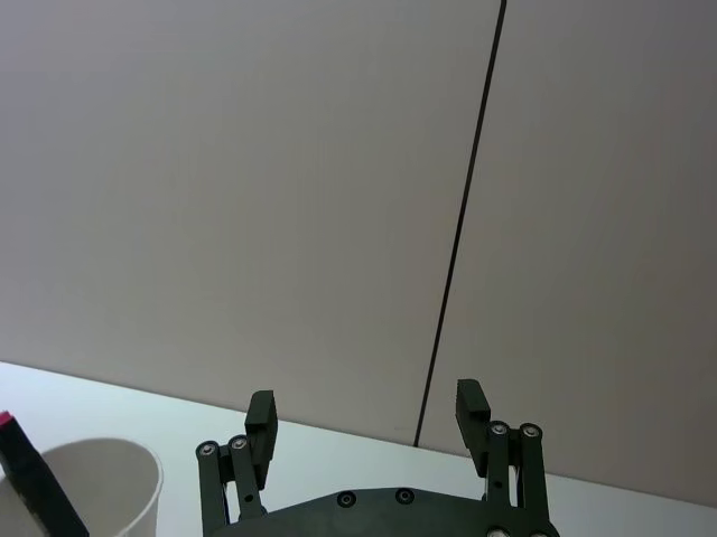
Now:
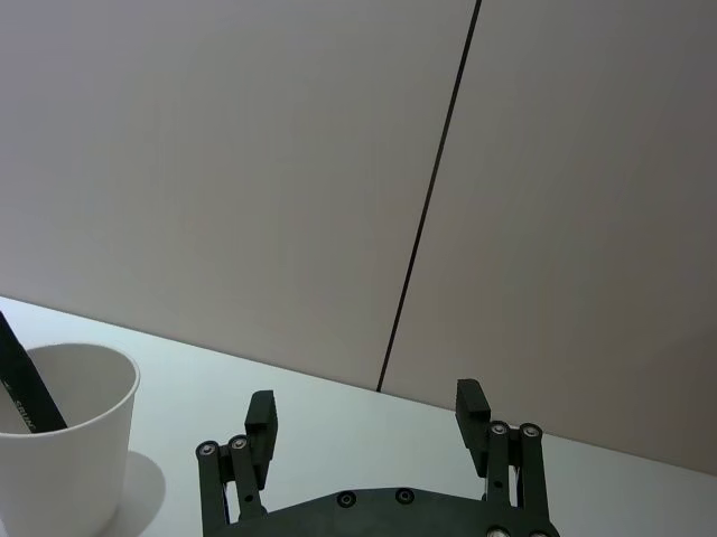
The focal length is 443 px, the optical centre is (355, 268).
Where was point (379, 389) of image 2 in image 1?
[416, 444]
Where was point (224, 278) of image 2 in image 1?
[246, 337]
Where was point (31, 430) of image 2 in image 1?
out of view
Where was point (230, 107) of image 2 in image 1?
[241, 166]
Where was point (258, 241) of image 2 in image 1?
[278, 298]
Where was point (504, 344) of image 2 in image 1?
[547, 390]
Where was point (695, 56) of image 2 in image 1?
out of view
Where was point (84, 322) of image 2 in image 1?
[106, 389]
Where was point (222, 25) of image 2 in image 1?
[227, 84]
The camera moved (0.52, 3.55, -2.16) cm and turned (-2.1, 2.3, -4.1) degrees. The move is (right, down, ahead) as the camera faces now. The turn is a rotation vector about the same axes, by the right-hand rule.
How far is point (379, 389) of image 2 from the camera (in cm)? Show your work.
In image 1: (416, 444)
Lens distortion: small
With the camera's turn undone = (416, 444) rotated by (2.1, -2.3, 4.1) degrees = (385, 428)
Parallax in y = 428 - 389 = 39 px
Pixels from centre = 428 - 268 = 160 px
Depth = (focal length * move down - pixels from centre * move ahead) / parallax = (443 * 3.55 - 160 * (-2.16)) / 39 = (1572.65 - (-345.6)) / 39 = 1918.25 / 39 = 49.2 cm
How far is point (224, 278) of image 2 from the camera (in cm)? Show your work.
In image 1: (246, 337)
Lens distortion: small
With the camera's turn undone = (246, 337) rotated by (2.1, -2.3, 4.1) degrees = (223, 312)
Parallax in y = 312 - 278 = 34 px
Pixels from centre = 312 - 268 = 44 px
Depth = (focal length * move down - pixels from centre * move ahead) / parallax = (443 * 3.55 - 44 * (-2.16)) / 34 = (1572.65 - (-95.04)) / 34 = 1667.69 / 34 = 49.0 cm
